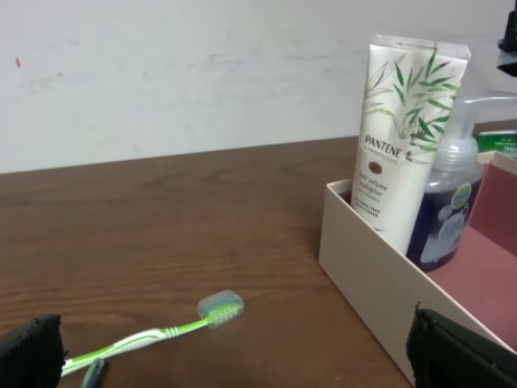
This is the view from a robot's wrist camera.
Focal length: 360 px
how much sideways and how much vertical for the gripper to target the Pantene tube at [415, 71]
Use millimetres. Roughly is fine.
127 mm right / 45 mm up
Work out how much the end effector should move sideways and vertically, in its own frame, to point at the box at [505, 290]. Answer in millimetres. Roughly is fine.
251 mm right / 143 mm down
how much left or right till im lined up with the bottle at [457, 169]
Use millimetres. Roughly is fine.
190 mm right
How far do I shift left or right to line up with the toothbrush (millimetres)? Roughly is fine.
6 mm left
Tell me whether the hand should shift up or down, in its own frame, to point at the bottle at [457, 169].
Down
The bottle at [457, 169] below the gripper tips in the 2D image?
No
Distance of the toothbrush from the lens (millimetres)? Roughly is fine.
~317 mm
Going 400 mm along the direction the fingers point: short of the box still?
No
